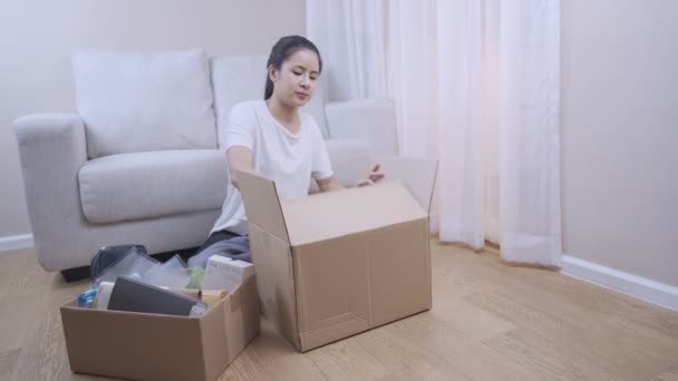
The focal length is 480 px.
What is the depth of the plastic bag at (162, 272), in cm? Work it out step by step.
Edge pixels: (141, 277), (189, 277)
Actual span ≈ 11.8 cm
Span in the image = 189 - 141 = 48 px
Distance = focal length × actual span / span in the image = 480 × 11.8 / 48 = 118.0 cm
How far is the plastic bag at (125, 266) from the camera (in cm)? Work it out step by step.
Edge pixels: (90, 278), (159, 261)
Actual span ≈ 17.9 cm
Span in the image = √((159 - 90)² + (278 - 261)²) = 71 px
Distance = focal length × actual span / span in the image = 480 × 17.9 / 71 = 121.0 cm
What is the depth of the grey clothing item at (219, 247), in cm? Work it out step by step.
Edge pixels: (187, 262), (250, 254)
Actual span ≈ 17.5 cm
Span in the image = √((250 - 187)² + (262 - 254)²) = 64 px
Distance = focal length × actual span / span in the image = 480 × 17.5 / 64 = 131.2 cm
